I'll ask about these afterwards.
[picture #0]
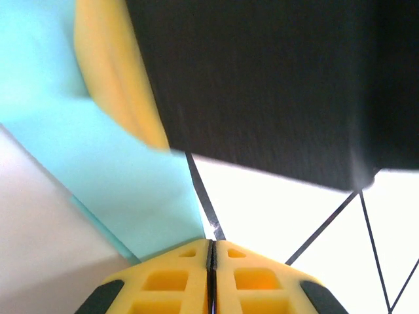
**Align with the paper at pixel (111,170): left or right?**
Left.

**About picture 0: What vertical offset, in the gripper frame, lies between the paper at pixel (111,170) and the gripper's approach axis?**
Up by 0.036 m.

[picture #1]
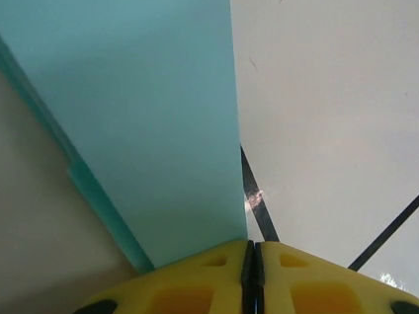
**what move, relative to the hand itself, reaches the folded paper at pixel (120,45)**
Left by 0.025 m; up by 0.052 m; forward by 0.002 m.

